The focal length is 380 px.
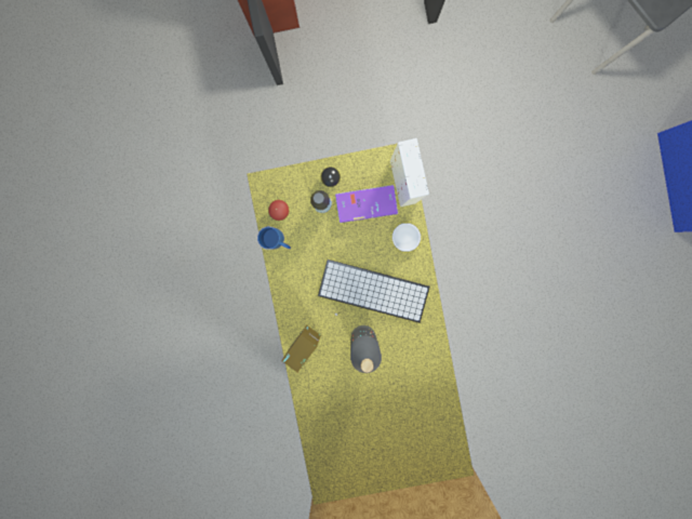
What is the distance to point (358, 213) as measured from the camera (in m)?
1.235

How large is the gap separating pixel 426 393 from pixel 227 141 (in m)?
1.756

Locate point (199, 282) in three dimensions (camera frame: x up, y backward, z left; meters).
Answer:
(-0.137, -2.231, 0.866)

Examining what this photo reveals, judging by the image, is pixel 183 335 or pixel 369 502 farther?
pixel 183 335

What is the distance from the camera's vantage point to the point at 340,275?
1263mm

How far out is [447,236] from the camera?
2.202m

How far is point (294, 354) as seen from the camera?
1.133 metres

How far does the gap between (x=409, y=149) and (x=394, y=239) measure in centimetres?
31.3

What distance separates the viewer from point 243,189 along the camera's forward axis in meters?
2.211

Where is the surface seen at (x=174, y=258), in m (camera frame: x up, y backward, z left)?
(0.003, -2.229, 1.011)

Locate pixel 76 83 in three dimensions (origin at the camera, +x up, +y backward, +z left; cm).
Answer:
(102.6, -220.5, 157.6)

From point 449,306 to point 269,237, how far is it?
132.3cm

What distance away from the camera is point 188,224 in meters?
2.221

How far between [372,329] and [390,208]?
409mm

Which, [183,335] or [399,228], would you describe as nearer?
[399,228]

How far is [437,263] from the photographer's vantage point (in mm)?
2208

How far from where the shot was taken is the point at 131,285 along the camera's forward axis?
7.339 ft

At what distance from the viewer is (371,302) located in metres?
1.267

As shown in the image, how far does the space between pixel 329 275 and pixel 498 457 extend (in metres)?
1.771

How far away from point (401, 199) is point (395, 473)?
3.053 ft
